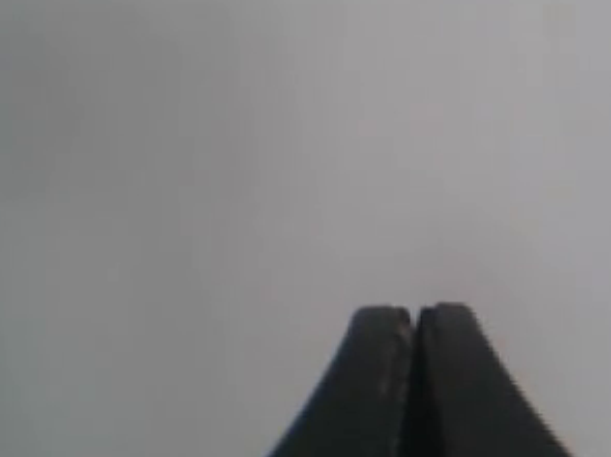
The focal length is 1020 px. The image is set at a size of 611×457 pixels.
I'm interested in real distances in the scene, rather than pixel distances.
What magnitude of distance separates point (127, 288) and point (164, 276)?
0.054 feet

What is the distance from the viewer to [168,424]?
0.450 metres

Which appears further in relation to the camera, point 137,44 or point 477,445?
point 137,44

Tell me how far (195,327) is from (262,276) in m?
0.035

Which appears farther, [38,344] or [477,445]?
[38,344]

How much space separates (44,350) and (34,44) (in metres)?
0.128

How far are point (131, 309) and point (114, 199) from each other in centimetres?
4.6

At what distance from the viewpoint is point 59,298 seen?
0.448 m

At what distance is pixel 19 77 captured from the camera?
43.5 centimetres

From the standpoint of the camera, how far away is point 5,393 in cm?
45.8

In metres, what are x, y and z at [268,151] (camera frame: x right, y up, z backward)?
(-0.016, 0.032, -0.425)

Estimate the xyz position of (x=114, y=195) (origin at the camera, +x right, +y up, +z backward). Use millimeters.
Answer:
(-79, 14, -438)

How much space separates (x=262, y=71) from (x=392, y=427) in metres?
0.339

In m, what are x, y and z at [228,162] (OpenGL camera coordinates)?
(-0.032, 0.028, -0.428)

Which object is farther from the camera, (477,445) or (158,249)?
(158,249)

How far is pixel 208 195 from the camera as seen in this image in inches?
17.01

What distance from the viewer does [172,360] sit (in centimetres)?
44.5

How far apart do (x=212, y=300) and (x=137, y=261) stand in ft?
0.115

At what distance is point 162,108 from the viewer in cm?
42.9

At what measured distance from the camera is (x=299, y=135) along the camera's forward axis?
1.384 feet

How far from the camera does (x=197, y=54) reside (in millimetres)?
423
